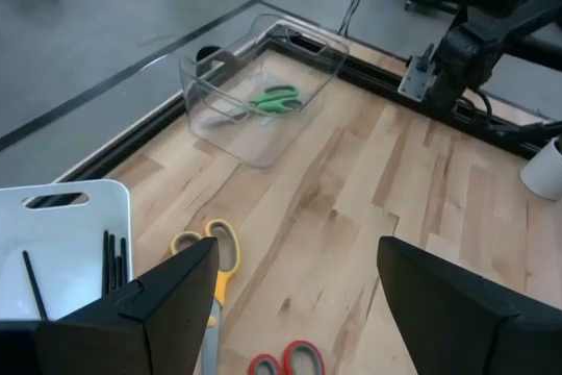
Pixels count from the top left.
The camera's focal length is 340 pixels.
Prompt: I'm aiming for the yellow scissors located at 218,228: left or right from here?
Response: left

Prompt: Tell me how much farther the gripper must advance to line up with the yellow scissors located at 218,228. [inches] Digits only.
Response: 10.6

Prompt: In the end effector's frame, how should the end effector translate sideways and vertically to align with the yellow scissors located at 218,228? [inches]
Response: left 2.9; down 5.0

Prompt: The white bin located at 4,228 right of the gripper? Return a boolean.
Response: False

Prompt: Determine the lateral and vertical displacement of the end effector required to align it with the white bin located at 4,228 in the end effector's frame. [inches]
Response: left 10.8; down 3.6

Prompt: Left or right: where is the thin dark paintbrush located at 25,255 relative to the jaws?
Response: left

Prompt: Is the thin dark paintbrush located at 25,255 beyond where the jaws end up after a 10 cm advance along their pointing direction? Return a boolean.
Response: True

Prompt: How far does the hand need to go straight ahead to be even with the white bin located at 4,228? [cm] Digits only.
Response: 20.0

